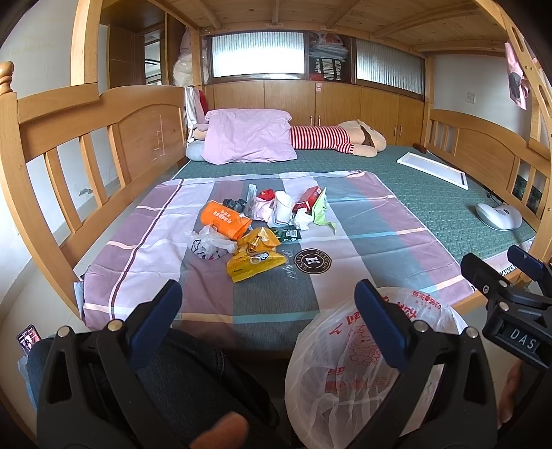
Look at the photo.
1. Which is nearer to the camera, would you say: the white plastic bag at 351,362 or the red box at 308,197?
the white plastic bag
2. Which is nearer to the camera, would you say: the white cup at 283,207 or the pink pillow at 248,139?
the white cup
3. Which is nearer to the camera, would you say: the striped plush toy at 331,137 or the striped sheet at 362,225?
the striped sheet
